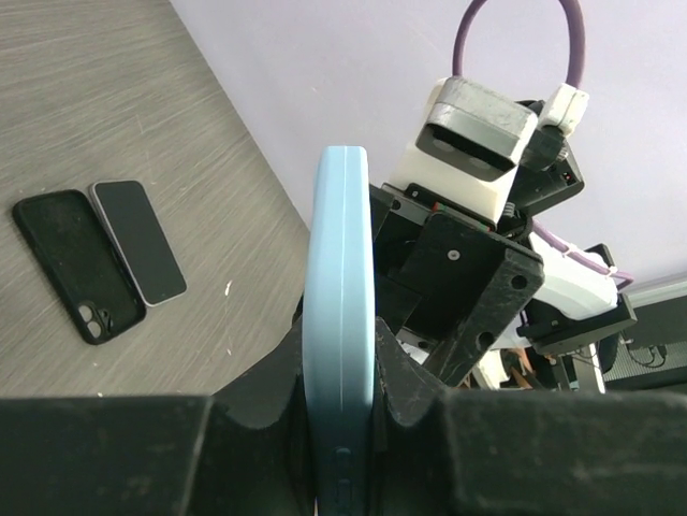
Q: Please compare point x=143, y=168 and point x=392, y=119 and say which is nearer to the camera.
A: point x=143, y=168
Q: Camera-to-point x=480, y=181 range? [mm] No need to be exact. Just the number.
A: 221
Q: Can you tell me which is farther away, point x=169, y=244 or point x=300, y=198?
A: point x=300, y=198
